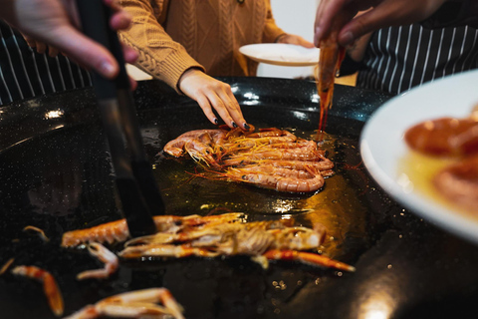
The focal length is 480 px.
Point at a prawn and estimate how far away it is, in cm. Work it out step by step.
Location: (329, 68)
Edges: (320, 132), (337, 17)
Span in pixels = √((337 - 320)² + (132 - 17)²) = 116 px
Physical span ≈ 18.0 cm
Depth = focal length × physical span / span in pixels = 480 × 18.0 / 116 = 74.5 cm
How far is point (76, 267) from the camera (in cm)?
66.8
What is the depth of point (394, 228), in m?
0.736
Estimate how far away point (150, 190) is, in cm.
67.3
